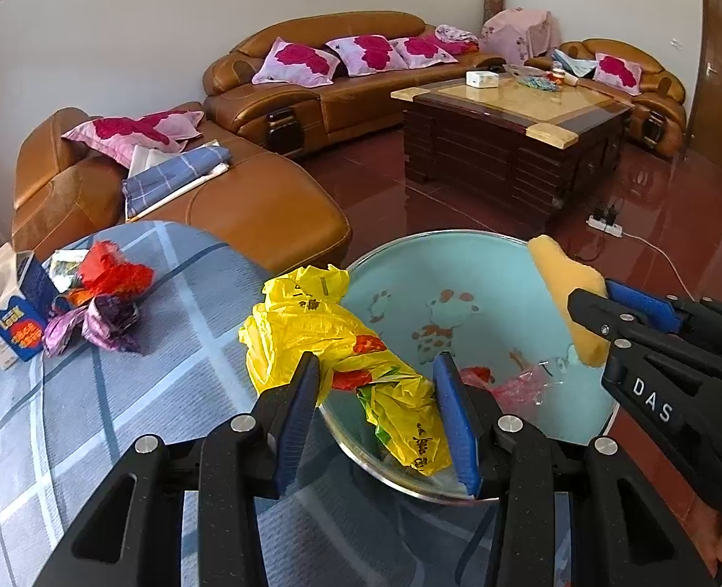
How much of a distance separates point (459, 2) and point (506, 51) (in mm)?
904

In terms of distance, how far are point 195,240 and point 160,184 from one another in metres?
0.81

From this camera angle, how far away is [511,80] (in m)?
1.35

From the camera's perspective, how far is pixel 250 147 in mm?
1090

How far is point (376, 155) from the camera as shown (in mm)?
1760

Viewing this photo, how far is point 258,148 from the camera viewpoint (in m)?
1.08

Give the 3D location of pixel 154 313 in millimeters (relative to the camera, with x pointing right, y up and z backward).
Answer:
(-170, -18, -236)

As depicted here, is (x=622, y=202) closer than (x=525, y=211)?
No

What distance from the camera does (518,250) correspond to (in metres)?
0.26

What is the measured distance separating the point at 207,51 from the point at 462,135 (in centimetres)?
197.5

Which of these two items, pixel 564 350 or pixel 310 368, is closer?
pixel 310 368

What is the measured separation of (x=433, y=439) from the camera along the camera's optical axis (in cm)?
11.1

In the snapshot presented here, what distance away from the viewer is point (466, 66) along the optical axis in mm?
1999

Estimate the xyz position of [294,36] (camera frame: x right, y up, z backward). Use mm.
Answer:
(-484, 1766, -1784)

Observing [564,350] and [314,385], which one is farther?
[564,350]

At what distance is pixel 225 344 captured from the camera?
20.5 cm

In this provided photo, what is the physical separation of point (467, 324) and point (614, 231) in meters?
1.25

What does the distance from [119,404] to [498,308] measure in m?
0.34

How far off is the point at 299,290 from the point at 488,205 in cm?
137.1

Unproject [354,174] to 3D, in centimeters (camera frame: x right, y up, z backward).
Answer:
(-3.6, 60.7, -163.5)

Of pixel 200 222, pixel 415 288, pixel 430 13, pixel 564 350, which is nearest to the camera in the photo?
pixel 564 350

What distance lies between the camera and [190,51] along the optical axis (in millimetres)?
1670

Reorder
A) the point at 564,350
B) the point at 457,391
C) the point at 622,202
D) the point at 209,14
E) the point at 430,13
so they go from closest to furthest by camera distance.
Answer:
the point at 457,391
the point at 564,350
the point at 622,202
the point at 209,14
the point at 430,13
